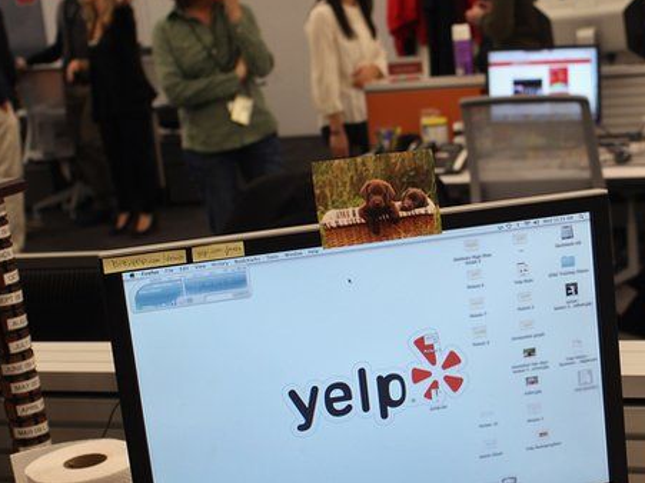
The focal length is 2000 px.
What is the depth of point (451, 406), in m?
1.987
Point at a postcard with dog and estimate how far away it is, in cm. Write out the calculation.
Pixel: (376, 197)
Opposite edges: (318, 205), (434, 190)
Size in the image = √((434 - 318)² + (205 - 190)²) = 117 px
Actual size ≈ 11.3 cm
Depth = focal length · actual size / size in the image = 2000 · 11.3 / 117 = 193.2 cm
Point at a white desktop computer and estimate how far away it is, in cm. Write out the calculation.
Pixel: (371, 410)
Opposite edges: (130, 462), (615, 355)
Size in the image = √((615 - 130)² + (462 - 355)²) = 497 px
Actual size ≈ 48.9 cm
Depth = focal length · actual size / size in the image = 2000 · 48.9 / 497 = 196.8 cm
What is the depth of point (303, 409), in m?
1.960
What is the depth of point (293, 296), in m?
1.935
